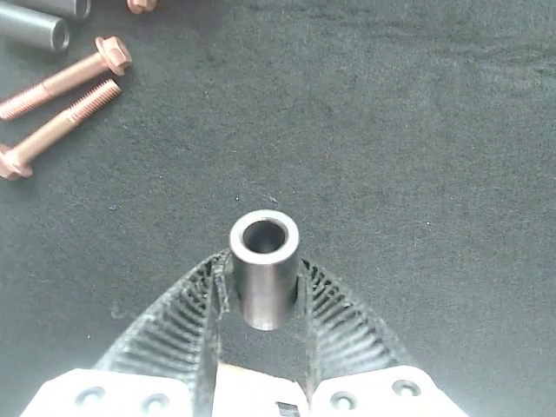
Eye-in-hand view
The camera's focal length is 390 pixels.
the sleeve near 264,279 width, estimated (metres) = 0.019
